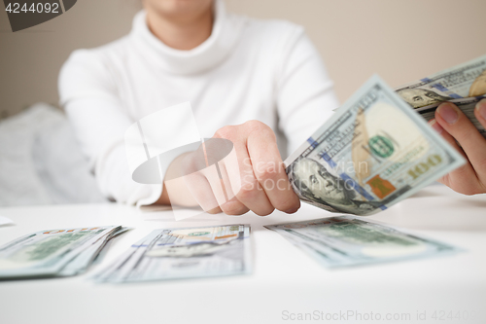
- camera-to-banknote on table seen at x=357, y=241 distance: 25.6 centimetres
- the point at x=379, y=162 depth value: 28.6 centimetres
- nearest pick (the point at x=218, y=148, the point at x=315, y=147): the point at x=315, y=147
- line length the banknote on table seen at x=357, y=241 to the point at x=315, y=147: 9.6 centimetres
